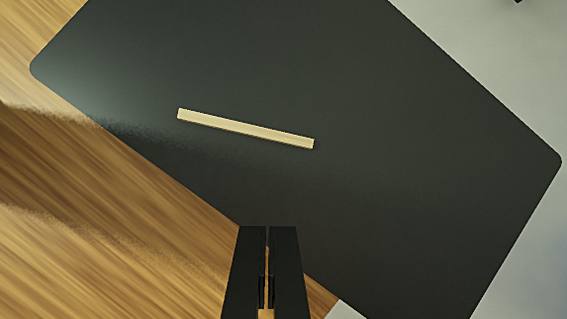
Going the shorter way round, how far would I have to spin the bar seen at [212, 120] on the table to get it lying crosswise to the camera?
12°

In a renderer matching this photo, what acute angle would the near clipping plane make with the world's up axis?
80°

